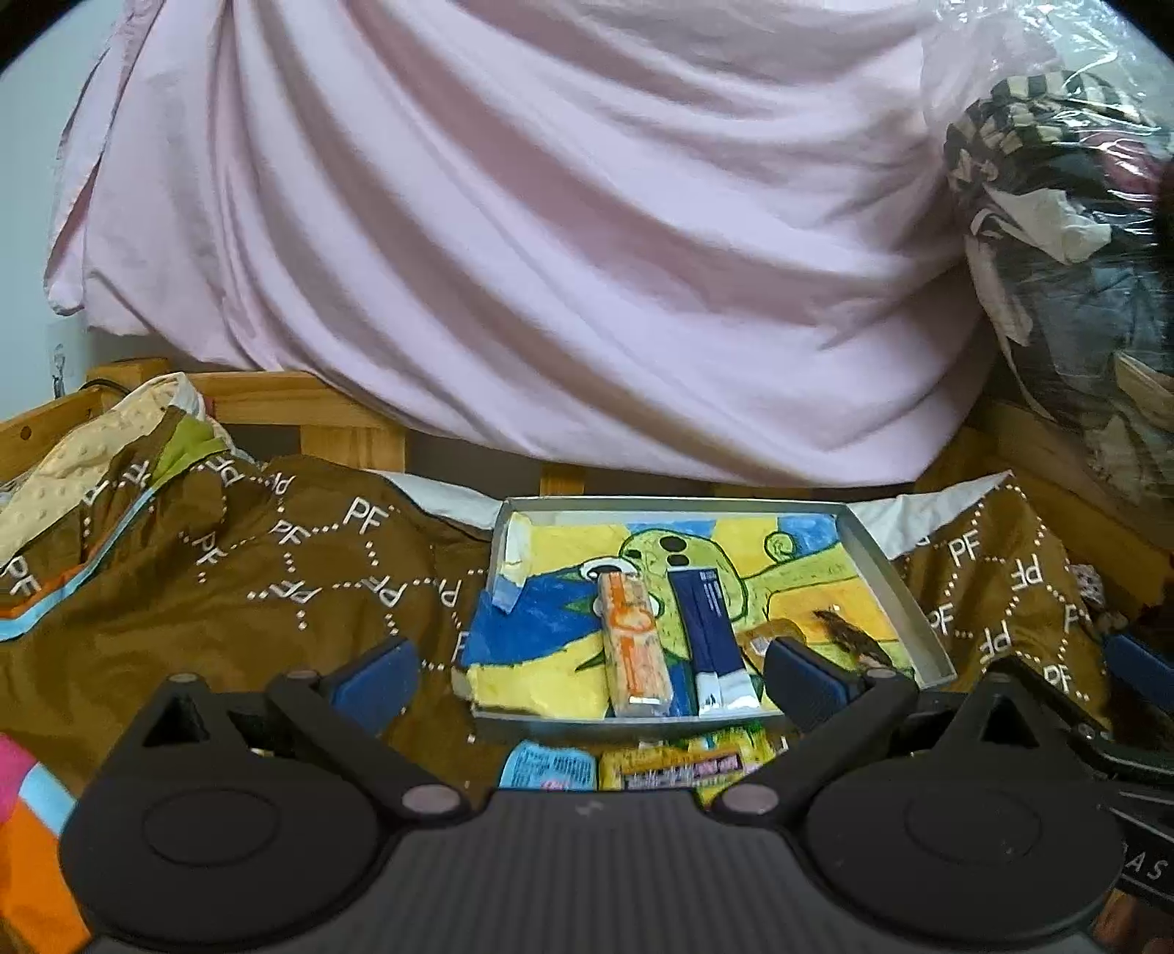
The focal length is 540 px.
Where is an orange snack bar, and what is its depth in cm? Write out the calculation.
Position in the image: (633, 646)
Edge pixels: (604, 646), (659, 637)
Span in pixels = √((659 - 604)² + (646 - 637)²) = 56 px
Actual span ≈ 4.0 cm
Distance from the camera = focal length · actual span / span in pixels = 540 · 4.0 / 56 = 38.6 cm
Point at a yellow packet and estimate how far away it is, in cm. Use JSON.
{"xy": [683, 759], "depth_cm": 30.4}
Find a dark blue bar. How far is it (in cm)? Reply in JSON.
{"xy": [708, 632], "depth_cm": 41.2}
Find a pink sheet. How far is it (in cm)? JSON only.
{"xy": [527, 234], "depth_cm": 46.8}
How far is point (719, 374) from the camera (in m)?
0.528
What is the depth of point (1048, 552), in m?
0.358
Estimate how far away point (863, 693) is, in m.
0.094
